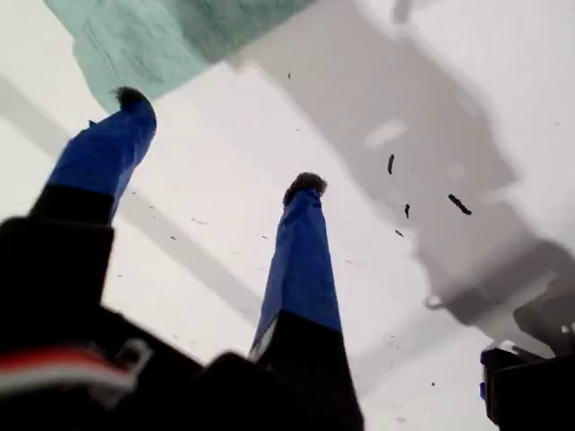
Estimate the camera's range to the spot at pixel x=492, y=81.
The depth is 0.167 metres.

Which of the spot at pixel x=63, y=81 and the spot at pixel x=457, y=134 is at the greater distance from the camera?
The spot at pixel x=63, y=81 lies farther out.

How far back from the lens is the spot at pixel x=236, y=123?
0.217 metres from the camera.

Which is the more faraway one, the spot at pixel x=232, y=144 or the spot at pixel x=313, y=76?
The spot at pixel x=232, y=144 is further.

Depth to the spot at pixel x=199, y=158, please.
The depth is 0.241 metres.

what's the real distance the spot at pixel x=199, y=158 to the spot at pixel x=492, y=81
~0.146 metres

